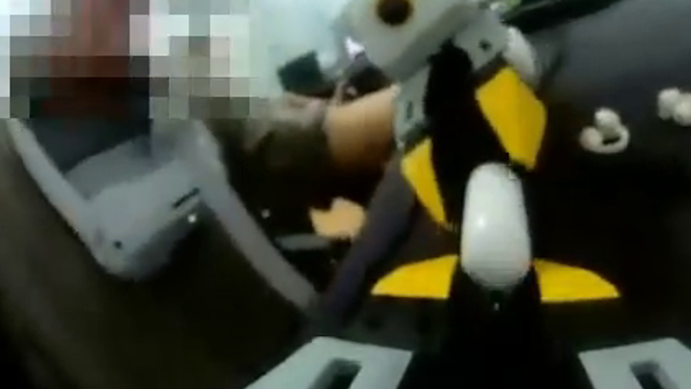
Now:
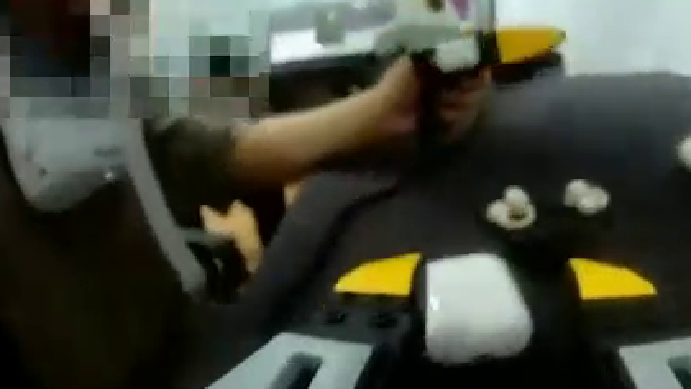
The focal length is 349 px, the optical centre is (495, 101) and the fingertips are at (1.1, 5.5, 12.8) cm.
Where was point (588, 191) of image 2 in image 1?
[682, 97]
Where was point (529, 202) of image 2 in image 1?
[621, 123]
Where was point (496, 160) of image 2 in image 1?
[581, 90]
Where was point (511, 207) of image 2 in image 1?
[603, 132]
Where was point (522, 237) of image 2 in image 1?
[616, 161]
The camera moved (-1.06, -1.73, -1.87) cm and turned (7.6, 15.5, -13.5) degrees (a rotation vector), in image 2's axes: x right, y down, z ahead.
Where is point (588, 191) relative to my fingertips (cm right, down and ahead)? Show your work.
In image 1: (682, 97)
Lens distortion: too large to triangulate
Estimated depth ~ 22.5 cm
Right of the camera ~ 6.3 cm
Down from the camera ~ 6.1 cm
From the fingertips = (right, down, depth) - fingertips = (6.3, 6.1, 22.5) - (1.1, 5.5, 12.8) = (5.2, 0.6, 9.7) cm
Would closing now pinch that exact spot? no
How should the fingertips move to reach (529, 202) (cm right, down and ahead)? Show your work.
In image 1: (621, 123)
Lens distortion: too large to triangulate
Estimated depth ~ 22.1 cm
Right of the camera ~ 2.2 cm
Down from the camera ~ 6.7 cm
From the fingertips = (right, down, depth) - fingertips = (2.2, 6.7, 22.1) - (1.1, 5.5, 12.8) = (1.1, 1.2, 9.3) cm
Would closing now pinch that exact spot? no
